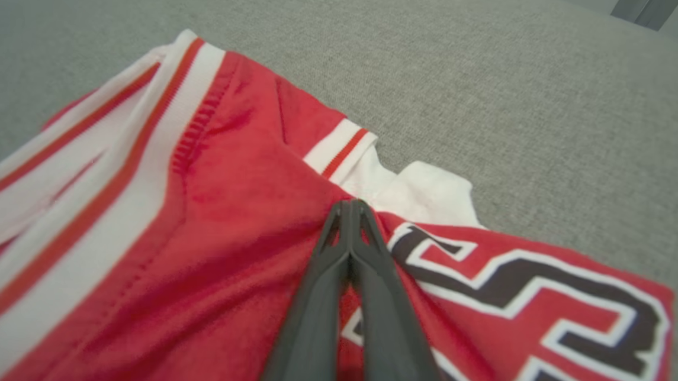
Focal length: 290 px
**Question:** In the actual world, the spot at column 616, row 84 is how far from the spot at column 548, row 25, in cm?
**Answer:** 4.6 centimeters

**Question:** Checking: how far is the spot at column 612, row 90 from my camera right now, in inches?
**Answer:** 4.5 inches

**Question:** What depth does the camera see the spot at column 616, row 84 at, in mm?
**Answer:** 116 millimeters

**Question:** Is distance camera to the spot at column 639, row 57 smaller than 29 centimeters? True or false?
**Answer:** true

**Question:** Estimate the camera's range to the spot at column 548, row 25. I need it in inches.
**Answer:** 5.5 inches

